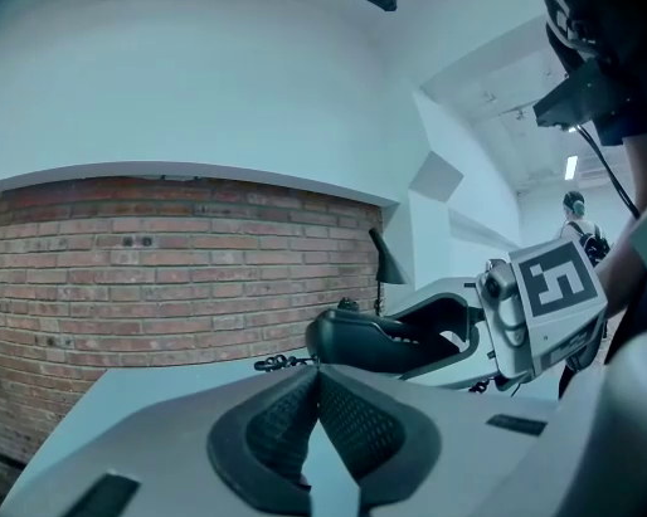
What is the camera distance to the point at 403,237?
899mm

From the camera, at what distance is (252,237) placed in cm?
66.9

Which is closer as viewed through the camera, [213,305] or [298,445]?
[298,445]

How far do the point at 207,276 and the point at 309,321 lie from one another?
0.430 metres

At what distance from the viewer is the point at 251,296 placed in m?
0.649

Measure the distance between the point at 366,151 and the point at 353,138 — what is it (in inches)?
3.44

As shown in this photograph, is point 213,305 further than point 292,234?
No

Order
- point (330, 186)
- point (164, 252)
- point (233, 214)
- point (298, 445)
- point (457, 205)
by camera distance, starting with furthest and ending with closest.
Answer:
point (457, 205), point (330, 186), point (233, 214), point (164, 252), point (298, 445)

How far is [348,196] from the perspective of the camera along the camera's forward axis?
827 millimetres

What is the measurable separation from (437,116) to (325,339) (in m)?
1.303

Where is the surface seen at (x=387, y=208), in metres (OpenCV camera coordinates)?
(0.337, -0.268, 0.975)

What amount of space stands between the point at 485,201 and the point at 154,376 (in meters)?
3.026

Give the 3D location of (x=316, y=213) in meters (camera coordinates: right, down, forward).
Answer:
(-0.029, -0.197, 0.814)

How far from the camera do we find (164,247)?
512mm

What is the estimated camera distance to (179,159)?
439 millimetres

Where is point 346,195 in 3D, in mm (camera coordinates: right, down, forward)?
(102, -275, 810)

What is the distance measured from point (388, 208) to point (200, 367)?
108.6 cm

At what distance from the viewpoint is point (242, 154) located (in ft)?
1.762

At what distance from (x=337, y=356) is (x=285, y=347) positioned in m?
0.640

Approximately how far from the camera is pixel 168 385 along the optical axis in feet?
1.228

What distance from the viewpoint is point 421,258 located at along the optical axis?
34.13 inches

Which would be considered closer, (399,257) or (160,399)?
(160,399)

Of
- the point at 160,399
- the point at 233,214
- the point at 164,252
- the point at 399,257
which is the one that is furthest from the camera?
the point at 399,257
